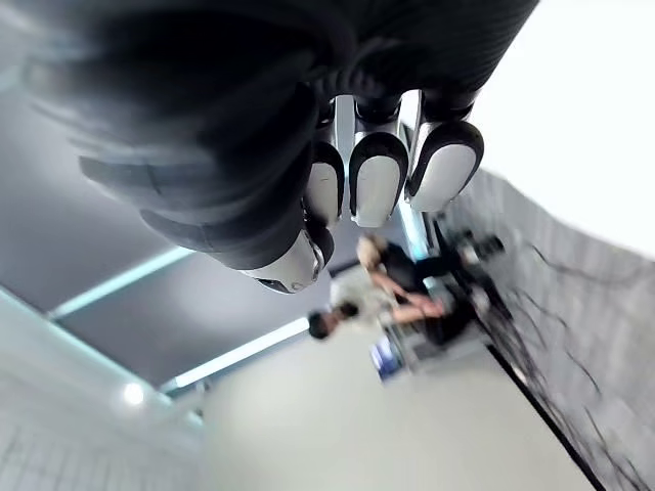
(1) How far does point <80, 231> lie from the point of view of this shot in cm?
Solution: Looks like 165.0 cm.
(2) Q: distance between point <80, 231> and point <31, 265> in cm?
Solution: That's roughly 37.4 cm.
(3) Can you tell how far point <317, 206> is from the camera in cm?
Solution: I'd estimate 13.0 cm.
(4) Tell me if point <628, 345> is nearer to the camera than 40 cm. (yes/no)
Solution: no
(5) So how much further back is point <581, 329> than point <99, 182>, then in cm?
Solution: I'd say 107.6 cm.
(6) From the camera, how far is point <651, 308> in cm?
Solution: About 81.0 cm from the camera.
